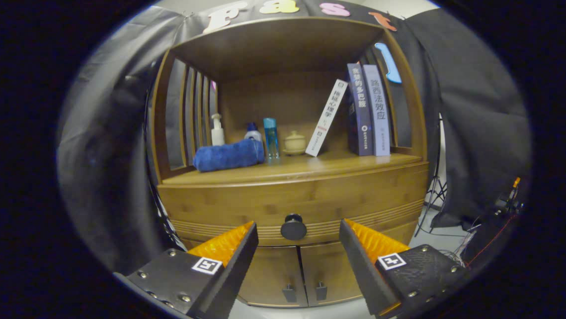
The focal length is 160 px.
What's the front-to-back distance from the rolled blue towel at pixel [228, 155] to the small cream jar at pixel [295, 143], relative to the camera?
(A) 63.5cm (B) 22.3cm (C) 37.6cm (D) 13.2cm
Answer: (D)
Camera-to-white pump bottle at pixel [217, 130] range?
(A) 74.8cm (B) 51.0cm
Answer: (B)
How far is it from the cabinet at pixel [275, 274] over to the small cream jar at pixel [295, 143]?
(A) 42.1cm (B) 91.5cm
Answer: (A)
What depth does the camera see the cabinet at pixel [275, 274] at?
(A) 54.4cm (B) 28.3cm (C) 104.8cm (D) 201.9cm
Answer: (B)
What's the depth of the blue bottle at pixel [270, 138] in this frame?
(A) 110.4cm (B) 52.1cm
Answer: (B)
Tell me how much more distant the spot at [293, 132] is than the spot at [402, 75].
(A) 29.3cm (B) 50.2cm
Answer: (A)
